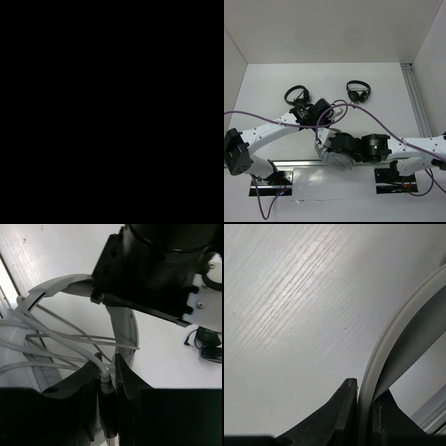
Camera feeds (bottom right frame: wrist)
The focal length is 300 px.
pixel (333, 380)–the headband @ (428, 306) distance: 18 cm
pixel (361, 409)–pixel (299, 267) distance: 16 cm
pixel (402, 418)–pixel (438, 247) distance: 18 cm
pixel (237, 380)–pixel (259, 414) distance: 4 cm
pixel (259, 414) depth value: 30 cm
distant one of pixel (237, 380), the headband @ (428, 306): pixel (237, 380)
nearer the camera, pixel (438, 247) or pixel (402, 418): pixel (402, 418)
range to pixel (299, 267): 25 cm
